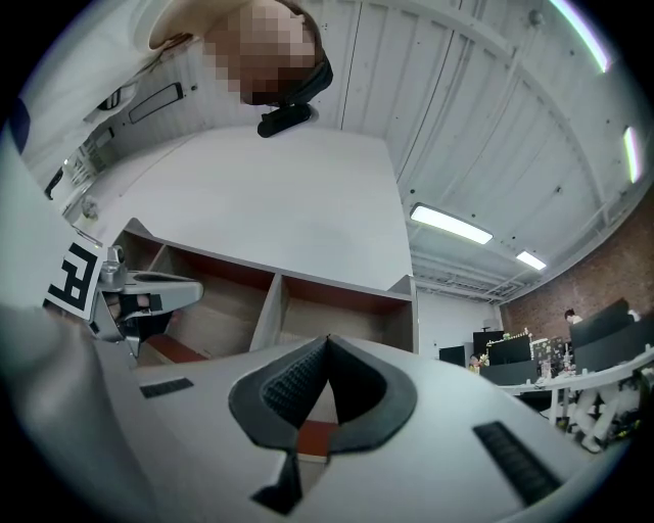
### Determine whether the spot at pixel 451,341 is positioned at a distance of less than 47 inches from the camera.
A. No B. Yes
A.

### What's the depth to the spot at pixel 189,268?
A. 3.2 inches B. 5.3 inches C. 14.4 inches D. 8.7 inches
C.

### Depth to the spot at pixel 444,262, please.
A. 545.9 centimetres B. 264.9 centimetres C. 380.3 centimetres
B.

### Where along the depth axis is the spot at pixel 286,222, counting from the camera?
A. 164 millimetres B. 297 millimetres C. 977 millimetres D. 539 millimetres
D.

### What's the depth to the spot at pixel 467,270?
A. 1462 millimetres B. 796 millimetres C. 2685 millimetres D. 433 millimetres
C.

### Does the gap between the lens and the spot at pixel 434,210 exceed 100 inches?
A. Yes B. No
B.

